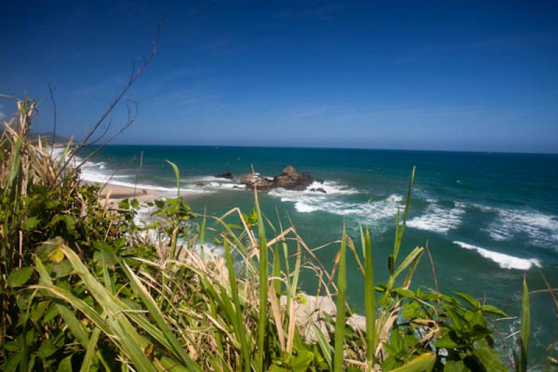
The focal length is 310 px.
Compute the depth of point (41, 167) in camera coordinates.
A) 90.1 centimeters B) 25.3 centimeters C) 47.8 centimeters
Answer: A)
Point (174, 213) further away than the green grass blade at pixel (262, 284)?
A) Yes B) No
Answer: A)
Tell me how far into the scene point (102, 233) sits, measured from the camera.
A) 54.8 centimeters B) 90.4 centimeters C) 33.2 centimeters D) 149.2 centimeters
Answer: B)
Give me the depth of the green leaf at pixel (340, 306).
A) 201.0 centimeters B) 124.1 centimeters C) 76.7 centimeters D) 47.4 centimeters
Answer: C)
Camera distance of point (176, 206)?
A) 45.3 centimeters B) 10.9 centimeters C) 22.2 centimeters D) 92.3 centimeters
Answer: D)
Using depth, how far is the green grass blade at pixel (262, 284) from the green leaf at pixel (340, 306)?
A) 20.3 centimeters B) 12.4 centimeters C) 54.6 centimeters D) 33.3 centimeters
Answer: A)
